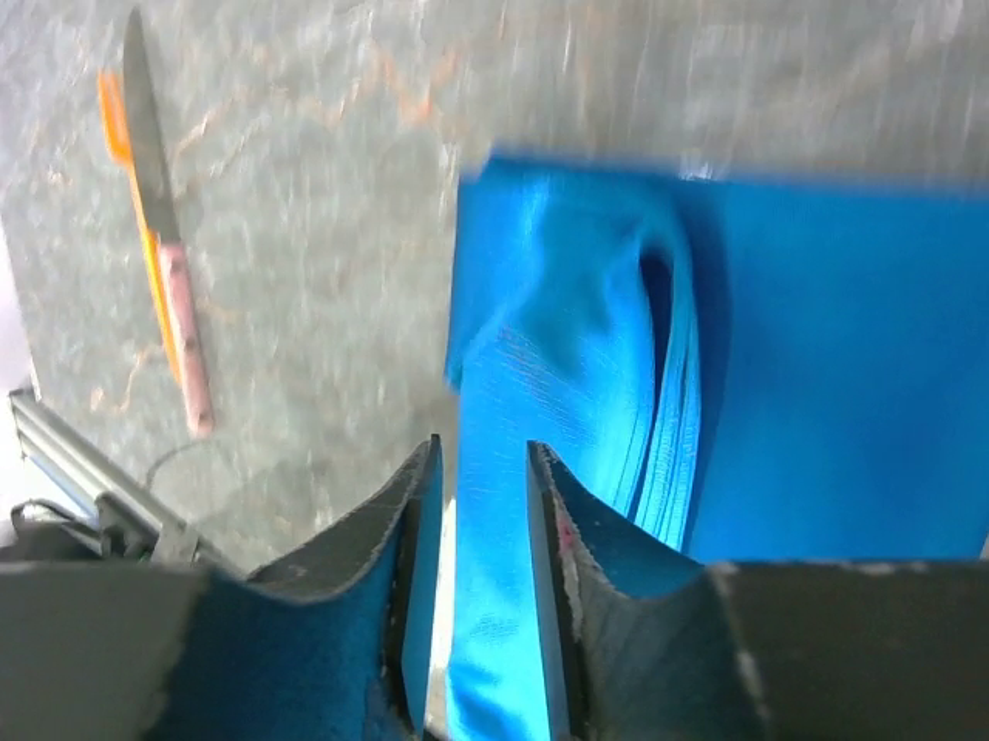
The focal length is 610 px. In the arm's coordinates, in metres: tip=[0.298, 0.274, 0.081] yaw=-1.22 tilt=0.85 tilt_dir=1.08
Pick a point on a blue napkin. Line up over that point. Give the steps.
Blue napkin: pixel (620, 297)
Where the gripper would land: (584, 403)
Gap right in the image ~ 0.010 m
Gap up in the image ~ 0.035 m
Image right, in the arm's axes = (cos(yaw), sin(yaw)) = (cos(-1.22), sin(-1.22)) = (0.344, -0.939)
Image up, in the arm's axes = (-sin(yaw), cos(yaw)) = (0.939, 0.344)
Move = gap right * image right + gap up * image up = 0.010 * (0.344, -0.939) + 0.035 * (0.939, 0.344) = (0.036, 0.003) m
New position = tip + move = (0.298, 0.274) + (0.036, 0.003) = (0.334, 0.277) m
Length of the move = sqrt(0.036**2 + 0.003**2) = 0.036 m
Lined up before the move (within 0.02 m)? 0.036 >= 0.02, so no
